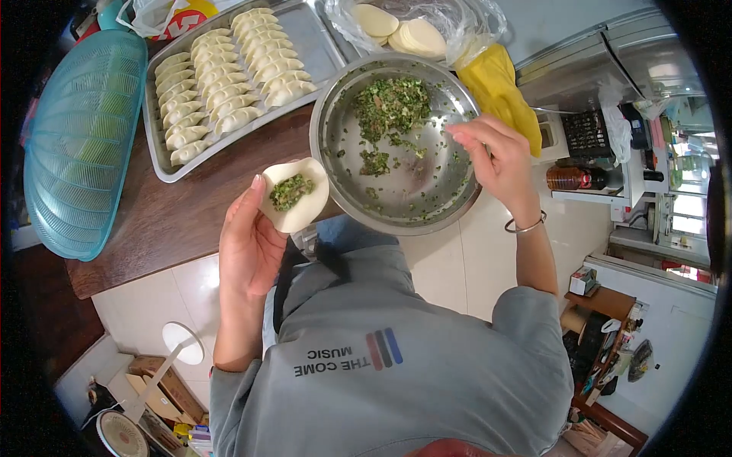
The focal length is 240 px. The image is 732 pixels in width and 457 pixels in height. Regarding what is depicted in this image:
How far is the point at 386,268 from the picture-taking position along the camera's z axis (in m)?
0.489

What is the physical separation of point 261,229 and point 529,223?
309 millimetres

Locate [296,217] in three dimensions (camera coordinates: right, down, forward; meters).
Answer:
(-0.068, -0.002, 0.210)

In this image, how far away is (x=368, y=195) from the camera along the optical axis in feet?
1.053

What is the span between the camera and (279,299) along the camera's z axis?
1.376 feet

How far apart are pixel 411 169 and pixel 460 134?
0.396ft

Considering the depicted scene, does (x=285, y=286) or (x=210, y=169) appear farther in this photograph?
(x=285, y=286)

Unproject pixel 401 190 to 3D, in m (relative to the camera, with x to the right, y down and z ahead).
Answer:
(0.047, -0.043, 0.338)

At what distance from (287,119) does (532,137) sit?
0.419 m

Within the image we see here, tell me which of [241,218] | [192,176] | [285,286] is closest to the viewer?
[241,218]

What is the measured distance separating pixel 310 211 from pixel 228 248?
0.278ft

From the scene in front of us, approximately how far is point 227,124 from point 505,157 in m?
0.338

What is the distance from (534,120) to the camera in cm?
32.7

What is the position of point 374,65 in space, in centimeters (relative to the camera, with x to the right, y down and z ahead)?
(0.7, -19.2, 24.6)

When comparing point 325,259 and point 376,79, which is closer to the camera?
point 376,79

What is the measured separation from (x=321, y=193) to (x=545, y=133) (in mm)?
1656

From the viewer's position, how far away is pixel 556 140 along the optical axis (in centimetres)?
84.9

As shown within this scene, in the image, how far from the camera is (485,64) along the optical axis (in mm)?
323

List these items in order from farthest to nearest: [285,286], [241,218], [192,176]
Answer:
[285,286]
[192,176]
[241,218]

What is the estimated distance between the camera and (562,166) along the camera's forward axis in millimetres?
1176

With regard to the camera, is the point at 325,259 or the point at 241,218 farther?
the point at 325,259

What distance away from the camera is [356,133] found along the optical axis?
1.042ft

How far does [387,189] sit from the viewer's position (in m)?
0.333
